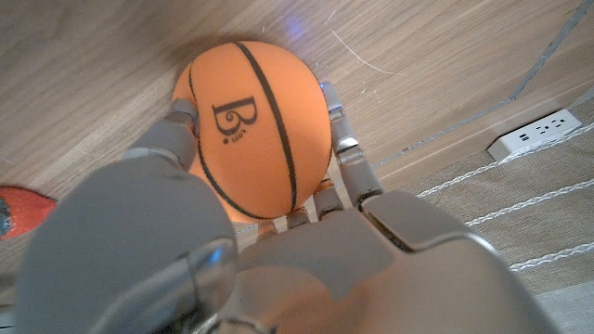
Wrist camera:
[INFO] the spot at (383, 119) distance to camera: 23 centimetres
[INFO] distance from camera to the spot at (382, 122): 23 centimetres
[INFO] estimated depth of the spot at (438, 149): 33 centimetres
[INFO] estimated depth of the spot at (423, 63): 18 centimetres
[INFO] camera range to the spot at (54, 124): 13 centimetres
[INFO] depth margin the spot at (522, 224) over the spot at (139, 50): 38 centimetres
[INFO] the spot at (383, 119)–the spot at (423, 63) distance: 6 centimetres
